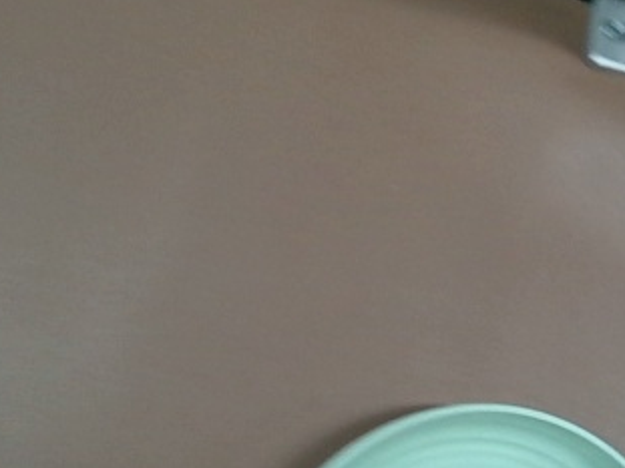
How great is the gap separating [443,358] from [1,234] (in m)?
0.194

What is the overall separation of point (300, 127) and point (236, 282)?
0.078m

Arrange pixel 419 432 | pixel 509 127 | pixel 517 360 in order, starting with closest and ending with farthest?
pixel 419 432, pixel 517 360, pixel 509 127

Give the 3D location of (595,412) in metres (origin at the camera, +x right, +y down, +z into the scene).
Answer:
(0.132, 0.084, 0.347)

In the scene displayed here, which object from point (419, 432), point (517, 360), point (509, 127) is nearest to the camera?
point (419, 432)

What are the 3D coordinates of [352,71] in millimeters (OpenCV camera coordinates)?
(20, -78, 377)

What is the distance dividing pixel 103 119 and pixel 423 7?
0.533 feet

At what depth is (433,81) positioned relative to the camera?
381mm

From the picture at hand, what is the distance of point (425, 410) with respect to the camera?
34.0 cm

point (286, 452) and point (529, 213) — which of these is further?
point (529, 213)

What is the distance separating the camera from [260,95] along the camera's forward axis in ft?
1.210

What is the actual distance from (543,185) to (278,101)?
0.439ft

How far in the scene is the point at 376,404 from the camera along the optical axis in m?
0.339

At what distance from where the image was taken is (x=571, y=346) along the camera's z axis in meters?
0.354

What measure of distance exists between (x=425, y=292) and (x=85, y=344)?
5.75 inches

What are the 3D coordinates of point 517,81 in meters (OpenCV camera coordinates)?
(0.104, -0.077, 0.386)

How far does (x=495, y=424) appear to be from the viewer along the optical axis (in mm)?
320

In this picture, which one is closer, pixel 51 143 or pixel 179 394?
pixel 179 394

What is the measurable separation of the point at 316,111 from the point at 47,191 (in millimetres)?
122

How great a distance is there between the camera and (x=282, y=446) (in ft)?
1.084

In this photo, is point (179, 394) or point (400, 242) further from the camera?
point (400, 242)

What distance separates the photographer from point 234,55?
373mm

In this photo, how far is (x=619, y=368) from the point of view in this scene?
354mm
